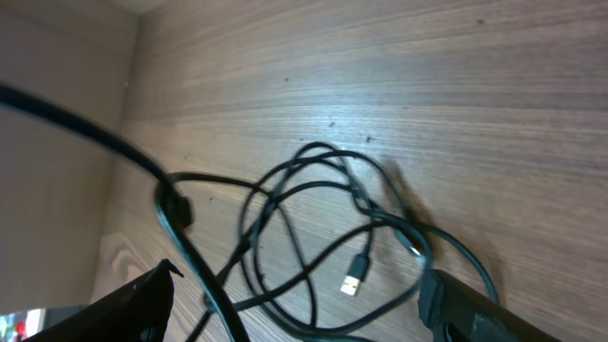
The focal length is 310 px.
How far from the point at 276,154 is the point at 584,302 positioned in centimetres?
32.5

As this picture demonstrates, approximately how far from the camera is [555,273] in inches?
8.55

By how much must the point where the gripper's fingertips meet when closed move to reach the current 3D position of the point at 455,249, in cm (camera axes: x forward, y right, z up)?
(16.6, 13.2, -3.2)

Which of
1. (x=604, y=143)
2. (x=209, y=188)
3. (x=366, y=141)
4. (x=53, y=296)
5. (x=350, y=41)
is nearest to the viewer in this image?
(x=604, y=143)

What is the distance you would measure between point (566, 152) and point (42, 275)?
40.24 inches

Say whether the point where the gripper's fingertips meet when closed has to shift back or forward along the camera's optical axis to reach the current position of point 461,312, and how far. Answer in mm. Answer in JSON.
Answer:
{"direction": "back", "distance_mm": 21}

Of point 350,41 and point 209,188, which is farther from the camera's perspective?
point 209,188

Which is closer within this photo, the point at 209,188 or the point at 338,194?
the point at 338,194

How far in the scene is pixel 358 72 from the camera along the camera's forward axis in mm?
344

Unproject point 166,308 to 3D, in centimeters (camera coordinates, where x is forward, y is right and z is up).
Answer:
(9.0, -4.0, -4.1)

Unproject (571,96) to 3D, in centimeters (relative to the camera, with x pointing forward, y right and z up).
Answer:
(22.1, 19.6, 5.4)

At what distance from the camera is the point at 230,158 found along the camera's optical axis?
0.482 meters

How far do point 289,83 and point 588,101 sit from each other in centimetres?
30.3

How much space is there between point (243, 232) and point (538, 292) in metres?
0.335

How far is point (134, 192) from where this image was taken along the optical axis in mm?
711

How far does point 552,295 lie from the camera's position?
0.217 metres

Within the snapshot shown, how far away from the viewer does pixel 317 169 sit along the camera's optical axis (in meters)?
0.367

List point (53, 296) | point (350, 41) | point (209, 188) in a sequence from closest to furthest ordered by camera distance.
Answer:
point (350, 41), point (209, 188), point (53, 296)

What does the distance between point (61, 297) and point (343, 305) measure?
83.1 centimetres

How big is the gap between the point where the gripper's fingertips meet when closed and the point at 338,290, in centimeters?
25.8

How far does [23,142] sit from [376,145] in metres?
0.797

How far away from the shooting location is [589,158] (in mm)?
212

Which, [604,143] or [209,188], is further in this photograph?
[209,188]

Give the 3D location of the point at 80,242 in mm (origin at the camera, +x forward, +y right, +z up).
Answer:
(797, -576, -189)

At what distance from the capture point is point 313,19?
39.6 centimetres

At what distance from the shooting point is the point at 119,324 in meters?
0.067

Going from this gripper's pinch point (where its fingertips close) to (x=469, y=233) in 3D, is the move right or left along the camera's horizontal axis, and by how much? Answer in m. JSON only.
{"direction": "right", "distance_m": 0.141}
